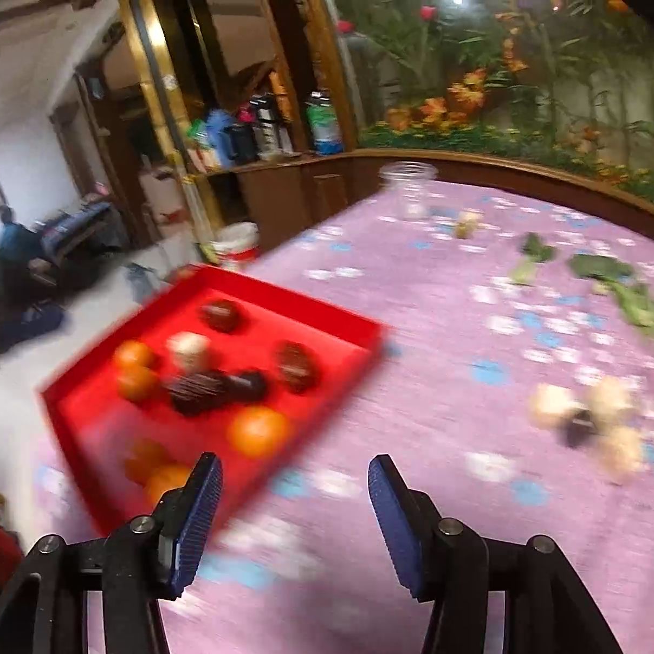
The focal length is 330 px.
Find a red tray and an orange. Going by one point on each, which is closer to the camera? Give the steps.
Red tray: at (95, 426), depth ~ 25.6 cm
Orange: at (258, 431), depth ~ 19.0 cm
Depths: 19.0 < 25.6
Closer to the camera: orange
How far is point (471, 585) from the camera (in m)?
0.054
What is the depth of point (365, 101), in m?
1.072
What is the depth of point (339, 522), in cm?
17.2
